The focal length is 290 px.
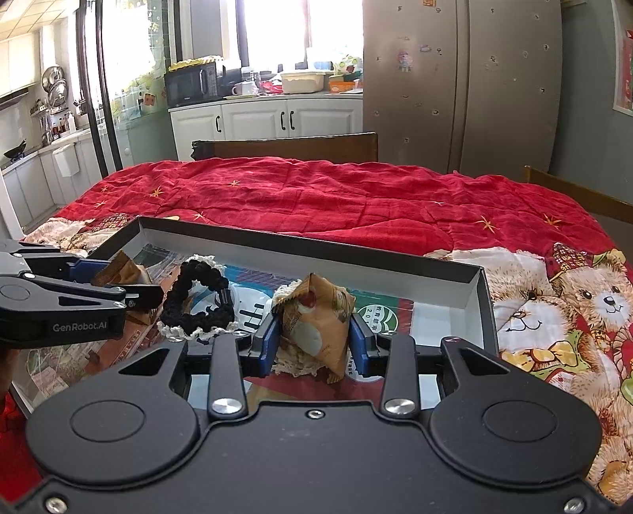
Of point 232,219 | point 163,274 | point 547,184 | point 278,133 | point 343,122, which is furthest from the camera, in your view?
point 278,133

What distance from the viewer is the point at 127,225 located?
256mm

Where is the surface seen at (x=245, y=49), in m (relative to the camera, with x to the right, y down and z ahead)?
(-0.530, -1.506, 1.809)

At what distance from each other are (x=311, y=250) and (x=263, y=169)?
0.269m

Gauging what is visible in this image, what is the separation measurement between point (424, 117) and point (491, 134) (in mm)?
305

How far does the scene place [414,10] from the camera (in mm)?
837

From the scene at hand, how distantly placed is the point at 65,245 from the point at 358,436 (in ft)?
1.468

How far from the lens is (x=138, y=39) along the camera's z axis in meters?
1.376

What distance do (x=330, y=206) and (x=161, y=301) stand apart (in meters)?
0.220

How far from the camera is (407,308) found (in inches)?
7.84

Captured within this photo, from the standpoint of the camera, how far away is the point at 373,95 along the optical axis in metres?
1.099

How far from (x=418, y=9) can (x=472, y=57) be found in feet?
0.964

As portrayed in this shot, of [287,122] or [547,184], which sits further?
[287,122]

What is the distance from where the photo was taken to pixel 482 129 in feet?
3.377

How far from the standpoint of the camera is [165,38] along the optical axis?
1591 millimetres

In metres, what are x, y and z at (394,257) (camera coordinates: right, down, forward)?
(0.056, 0.006, 0.203)

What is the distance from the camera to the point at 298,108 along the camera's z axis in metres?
1.551

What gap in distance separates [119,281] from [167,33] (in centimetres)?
240.5

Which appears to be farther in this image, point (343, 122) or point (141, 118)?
point (141, 118)

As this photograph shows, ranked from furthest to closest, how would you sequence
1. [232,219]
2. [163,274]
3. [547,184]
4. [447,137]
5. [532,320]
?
[447,137] → [547,184] → [232,219] → [163,274] → [532,320]

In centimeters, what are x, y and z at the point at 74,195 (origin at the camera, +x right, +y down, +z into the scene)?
(-246.9, -55.1, 223.8)

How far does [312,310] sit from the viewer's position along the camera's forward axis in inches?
4.91

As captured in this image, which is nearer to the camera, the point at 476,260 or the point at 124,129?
the point at 476,260
